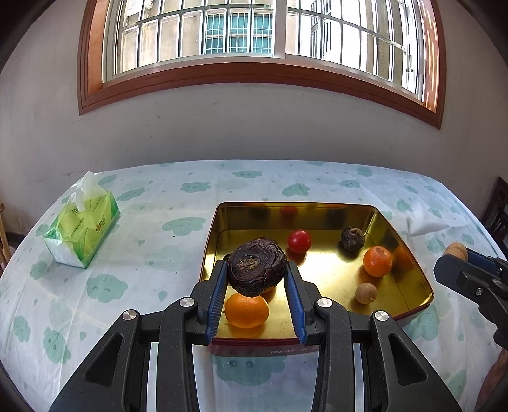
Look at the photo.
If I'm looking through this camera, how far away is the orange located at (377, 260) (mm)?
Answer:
199 mm or so.
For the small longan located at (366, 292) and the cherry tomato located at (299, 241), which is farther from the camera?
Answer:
The cherry tomato is further.
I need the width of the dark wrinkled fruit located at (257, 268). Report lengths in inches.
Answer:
Probably around 1.5 in.
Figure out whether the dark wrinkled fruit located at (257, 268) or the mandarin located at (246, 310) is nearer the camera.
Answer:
The dark wrinkled fruit is nearer the lens.
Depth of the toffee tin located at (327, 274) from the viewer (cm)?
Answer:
That's 21.9 cm.
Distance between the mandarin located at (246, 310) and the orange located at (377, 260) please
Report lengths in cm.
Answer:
Somewhere around 16.4 cm.
